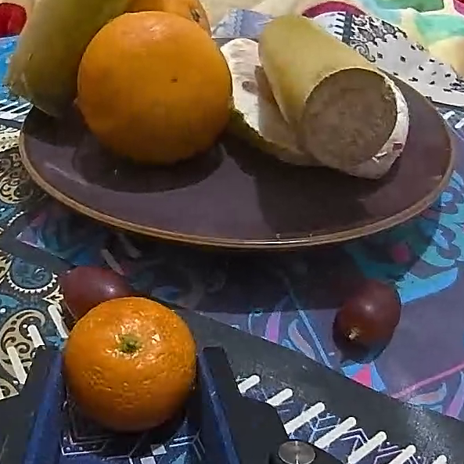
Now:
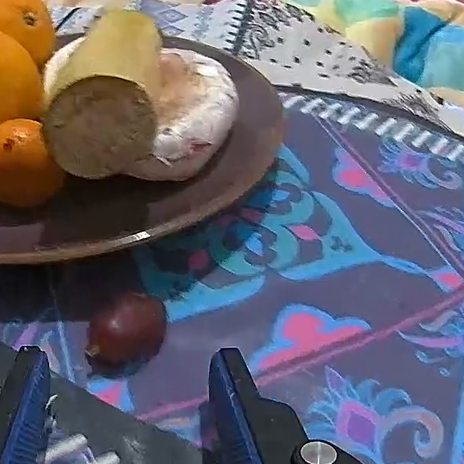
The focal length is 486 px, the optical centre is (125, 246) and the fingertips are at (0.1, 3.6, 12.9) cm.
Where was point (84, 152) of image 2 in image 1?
[333, 142]
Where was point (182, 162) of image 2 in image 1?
[383, 160]
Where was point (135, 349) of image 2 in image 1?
[385, 331]
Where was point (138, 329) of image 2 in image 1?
[388, 312]
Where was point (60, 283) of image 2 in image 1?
[290, 272]
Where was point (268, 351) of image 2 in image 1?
out of view
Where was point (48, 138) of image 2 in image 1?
[273, 129]
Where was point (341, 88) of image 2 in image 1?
out of view
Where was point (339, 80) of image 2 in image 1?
[460, 94]
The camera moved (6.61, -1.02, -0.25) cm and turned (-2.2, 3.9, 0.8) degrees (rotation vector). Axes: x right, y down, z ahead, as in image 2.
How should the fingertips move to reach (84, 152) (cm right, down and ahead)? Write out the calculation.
In image 1: (333, 142)
Lens distortion: too large to triangulate
Estimated depth: about 14.2 cm
Right of the camera = (x - centre x) * depth / focal length = (84 - 125) * 14.2 / 486 = -1.2 cm
Down from the camera = (y - centre y) * depth / focal length = (152 - 246) * 14.2 / 486 = -2.7 cm
Offset = (right, down, depth) - fingertips = (-1.2, -2.7, 14.2) - (0.1, 3.6, 12.9) = (-1.3, -6.3, 1.3) cm
Between the fingers? no
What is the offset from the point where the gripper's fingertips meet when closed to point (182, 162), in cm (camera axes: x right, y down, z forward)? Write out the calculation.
In image 1: (383, 160)
Lens distortion: too large to triangulate
Estimated depth: about 17.1 cm
Right of the camera = (x - centre x) * depth / focal length = (182 - 125) * 17.1 / 486 = 2.0 cm
Down from the camera = (y - centre y) * depth / focal length = (162 - 246) * 17.1 / 486 = -3.0 cm
Offset = (right, down, depth) - fingertips = (2.0, -3.0, 17.1) - (0.1, 3.6, 12.9) = (1.9, -6.6, 4.2) cm
Between the fingers? no
